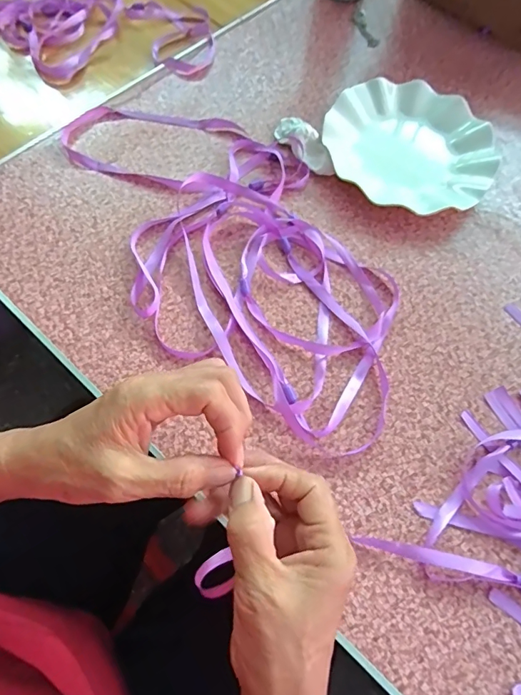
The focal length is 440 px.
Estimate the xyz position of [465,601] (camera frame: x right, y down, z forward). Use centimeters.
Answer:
(14.8, 18.2, 31.9)

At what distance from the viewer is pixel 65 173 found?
45.3 centimetres

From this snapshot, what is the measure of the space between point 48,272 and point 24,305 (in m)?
0.037

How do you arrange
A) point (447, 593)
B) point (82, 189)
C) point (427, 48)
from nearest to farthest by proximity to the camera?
point (447, 593), point (82, 189), point (427, 48)

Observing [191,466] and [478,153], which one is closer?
[191,466]

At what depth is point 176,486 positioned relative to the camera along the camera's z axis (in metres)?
0.238

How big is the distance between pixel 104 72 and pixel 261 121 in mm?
239

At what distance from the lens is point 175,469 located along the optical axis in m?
0.239

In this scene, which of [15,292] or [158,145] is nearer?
[15,292]

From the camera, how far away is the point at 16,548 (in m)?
0.500

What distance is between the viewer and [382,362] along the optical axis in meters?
0.391

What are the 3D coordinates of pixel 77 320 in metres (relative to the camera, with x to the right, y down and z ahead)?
(-0.160, -0.024, 0.389)

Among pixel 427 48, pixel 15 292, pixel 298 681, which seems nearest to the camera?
pixel 298 681

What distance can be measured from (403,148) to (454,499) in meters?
0.362

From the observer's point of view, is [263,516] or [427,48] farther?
[427,48]

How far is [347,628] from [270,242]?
32.6 cm

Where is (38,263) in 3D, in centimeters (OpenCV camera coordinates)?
(-20.5, -7.7, 41.0)

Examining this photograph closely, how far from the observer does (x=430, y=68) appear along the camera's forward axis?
1.808 feet

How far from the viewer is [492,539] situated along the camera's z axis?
13.38 inches

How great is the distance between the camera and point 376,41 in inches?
22.33

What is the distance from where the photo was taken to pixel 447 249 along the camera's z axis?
0.446m

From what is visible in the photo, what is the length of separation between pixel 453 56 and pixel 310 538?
1.988 feet

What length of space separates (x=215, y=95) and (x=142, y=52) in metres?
0.168
